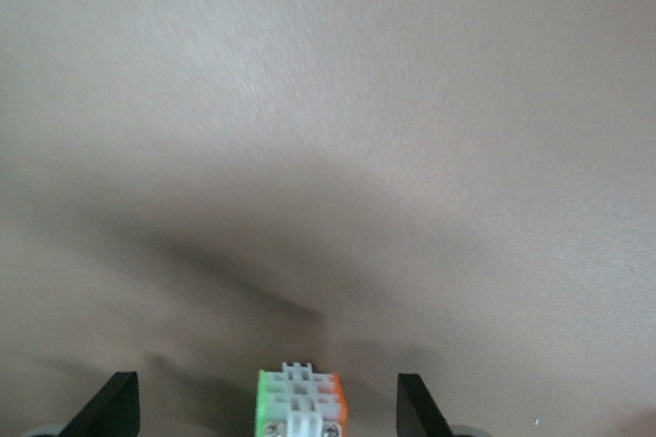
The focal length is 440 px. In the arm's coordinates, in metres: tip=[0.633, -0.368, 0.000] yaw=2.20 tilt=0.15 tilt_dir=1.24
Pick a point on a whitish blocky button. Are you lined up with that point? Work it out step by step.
Whitish blocky button: at (300, 435)
Where the gripper would land: (269, 383)
Offset right in the picture ≈ 0.010 m
Offset up in the picture ≈ -0.008 m
Picture right, in the arm's axes = (cos(yaw), sin(yaw)) = (cos(2.20), sin(2.20)) = (-0.589, 0.808)
Picture up, in the arm's axes = (-sin(yaw), cos(yaw)) = (-0.808, -0.589)
Move = offset right × picture right + offset up × picture up = 0.010 × (-0.589, 0.808) + (-0.008) × (-0.808, -0.589) = (0.001, 0.013) m
New position = tip + move = (0.633, -0.368) + (0.001, 0.013) = (0.634, -0.355) m
Distance to move = √(0.001² + 0.013²) = 0.013 m
Lined up (within 0.02 m)? 0.013 < 0.02, so yes
